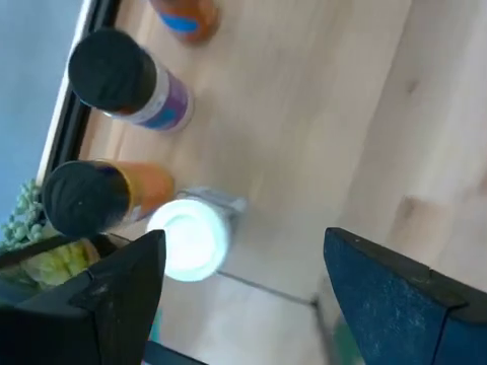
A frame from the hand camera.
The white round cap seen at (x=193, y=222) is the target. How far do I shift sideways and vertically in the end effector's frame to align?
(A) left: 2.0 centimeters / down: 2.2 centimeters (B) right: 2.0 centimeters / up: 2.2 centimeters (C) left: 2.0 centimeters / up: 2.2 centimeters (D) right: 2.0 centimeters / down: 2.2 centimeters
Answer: A
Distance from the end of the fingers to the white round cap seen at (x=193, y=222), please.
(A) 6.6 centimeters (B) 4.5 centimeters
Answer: A
